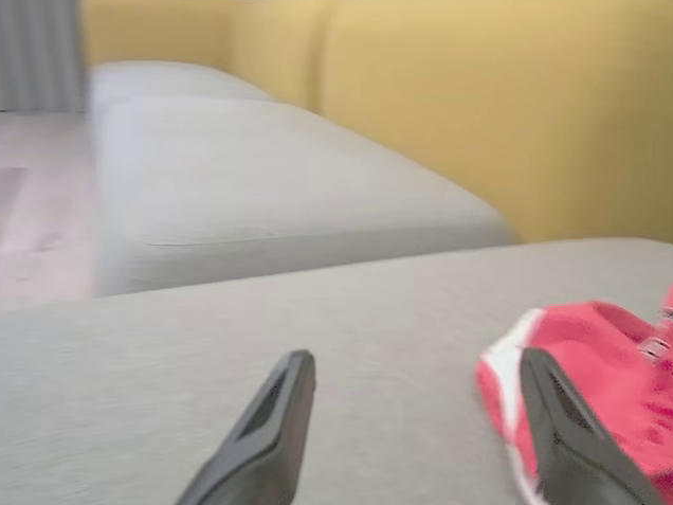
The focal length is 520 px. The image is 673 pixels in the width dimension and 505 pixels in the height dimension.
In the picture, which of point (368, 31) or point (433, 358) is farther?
point (368, 31)

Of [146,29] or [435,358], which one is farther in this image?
[146,29]

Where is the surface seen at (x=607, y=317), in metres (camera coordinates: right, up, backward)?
(0.145, -0.033, -0.258)

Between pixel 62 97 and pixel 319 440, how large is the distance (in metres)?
3.605

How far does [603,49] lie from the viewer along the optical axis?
0.683 metres

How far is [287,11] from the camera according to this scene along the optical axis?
1.891 meters

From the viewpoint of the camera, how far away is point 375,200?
73.0 cm

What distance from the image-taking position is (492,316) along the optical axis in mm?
356

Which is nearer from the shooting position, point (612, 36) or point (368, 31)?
point (612, 36)

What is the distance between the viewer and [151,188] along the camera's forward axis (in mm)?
725

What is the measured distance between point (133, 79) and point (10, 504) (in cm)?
193.0

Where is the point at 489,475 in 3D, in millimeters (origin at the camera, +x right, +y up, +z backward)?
(68, -100, -214)

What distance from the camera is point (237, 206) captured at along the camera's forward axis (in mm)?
669

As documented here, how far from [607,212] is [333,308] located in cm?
54.9

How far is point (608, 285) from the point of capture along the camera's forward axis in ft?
1.409

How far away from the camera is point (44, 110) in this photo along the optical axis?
10.811 ft

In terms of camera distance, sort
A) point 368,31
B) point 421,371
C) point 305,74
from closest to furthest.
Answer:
1. point 421,371
2. point 368,31
3. point 305,74

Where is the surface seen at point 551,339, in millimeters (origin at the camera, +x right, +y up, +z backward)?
(112, -44, -254)

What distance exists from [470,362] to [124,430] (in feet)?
0.605

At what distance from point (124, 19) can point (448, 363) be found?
286.0 centimetres

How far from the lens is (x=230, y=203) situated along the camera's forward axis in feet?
2.221

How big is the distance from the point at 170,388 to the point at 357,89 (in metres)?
1.239

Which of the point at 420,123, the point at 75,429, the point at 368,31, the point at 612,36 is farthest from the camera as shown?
the point at 368,31
